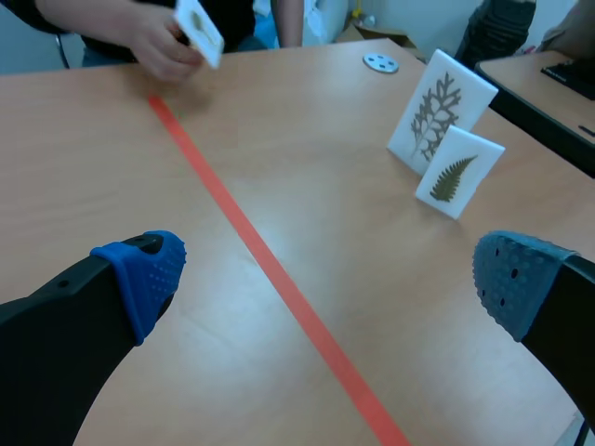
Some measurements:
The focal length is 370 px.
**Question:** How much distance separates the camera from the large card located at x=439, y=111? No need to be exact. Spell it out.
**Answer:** Forty-seven centimetres.

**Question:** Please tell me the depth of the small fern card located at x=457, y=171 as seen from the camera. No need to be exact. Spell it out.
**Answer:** Forty-four centimetres.

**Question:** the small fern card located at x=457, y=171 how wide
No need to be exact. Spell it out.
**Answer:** Six centimetres.

